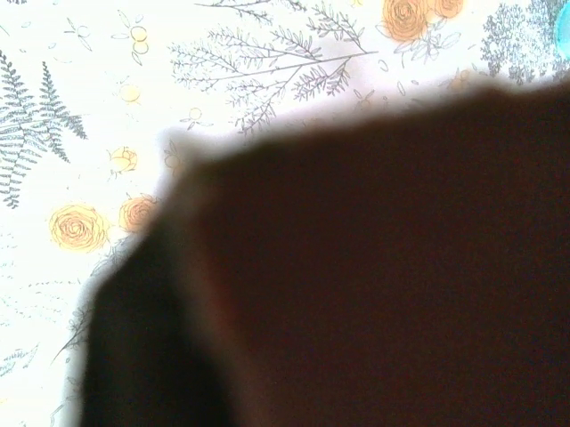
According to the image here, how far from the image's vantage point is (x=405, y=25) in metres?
0.271

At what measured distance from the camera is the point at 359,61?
0.876 ft

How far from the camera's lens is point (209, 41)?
233mm

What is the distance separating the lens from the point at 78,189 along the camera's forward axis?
232 mm

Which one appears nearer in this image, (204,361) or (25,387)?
(204,361)

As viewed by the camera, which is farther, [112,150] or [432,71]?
[432,71]

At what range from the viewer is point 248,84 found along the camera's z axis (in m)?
0.247

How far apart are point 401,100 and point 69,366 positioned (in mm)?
333

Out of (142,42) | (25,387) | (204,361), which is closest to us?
(204,361)

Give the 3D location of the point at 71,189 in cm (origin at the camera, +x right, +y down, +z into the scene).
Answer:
(-14.5, -1.6, 23.0)

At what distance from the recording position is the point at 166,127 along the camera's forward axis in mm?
238

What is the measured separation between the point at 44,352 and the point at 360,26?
1.106 ft

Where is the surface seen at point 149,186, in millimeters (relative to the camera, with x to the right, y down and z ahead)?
(-98, -20, 244)

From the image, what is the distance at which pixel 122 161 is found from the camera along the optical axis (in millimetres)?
235

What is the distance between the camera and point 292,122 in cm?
26.3

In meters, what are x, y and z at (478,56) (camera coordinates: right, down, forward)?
(0.165, -0.136, 0.297)

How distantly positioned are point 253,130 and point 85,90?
0.112m

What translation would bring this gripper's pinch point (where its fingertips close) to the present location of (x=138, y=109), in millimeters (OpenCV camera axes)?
(-102, -104, 137)

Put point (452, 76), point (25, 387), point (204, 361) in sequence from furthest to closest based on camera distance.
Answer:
1. point (452, 76)
2. point (25, 387)
3. point (204, 361)

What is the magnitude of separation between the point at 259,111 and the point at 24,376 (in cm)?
25.9

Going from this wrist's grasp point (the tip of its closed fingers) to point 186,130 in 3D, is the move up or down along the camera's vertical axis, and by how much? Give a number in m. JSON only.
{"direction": "up", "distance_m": 0.093}

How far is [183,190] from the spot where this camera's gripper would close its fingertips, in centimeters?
18.3

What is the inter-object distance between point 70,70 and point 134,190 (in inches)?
3.27

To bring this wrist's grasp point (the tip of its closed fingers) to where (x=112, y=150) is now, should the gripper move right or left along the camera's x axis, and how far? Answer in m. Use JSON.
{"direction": "left", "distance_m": 0.120}

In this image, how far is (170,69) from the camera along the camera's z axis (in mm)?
230

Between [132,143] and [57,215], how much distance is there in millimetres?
70
